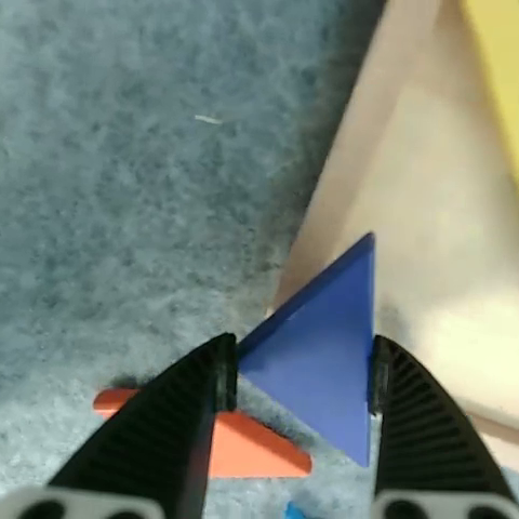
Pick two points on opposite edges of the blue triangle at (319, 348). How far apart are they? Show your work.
Physical span ≈ 3.2 cm
Edges: (240, 345), (372, 350)
Apparent span = √((372 - 240)² + (350 - 345)²) = 132 px
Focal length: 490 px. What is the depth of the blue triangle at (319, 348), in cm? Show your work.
Distance = focal length · physical span / apparent span = 490 · 3.2 / 132 = 11.9 cm
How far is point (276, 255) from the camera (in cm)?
13.7
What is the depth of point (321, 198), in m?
0.119
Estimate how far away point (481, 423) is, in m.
0.148
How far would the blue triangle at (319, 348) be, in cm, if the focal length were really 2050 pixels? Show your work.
Distance = focal length · physical span / apparent span = 2050 · 3.2 / 132 = 49.7 cm
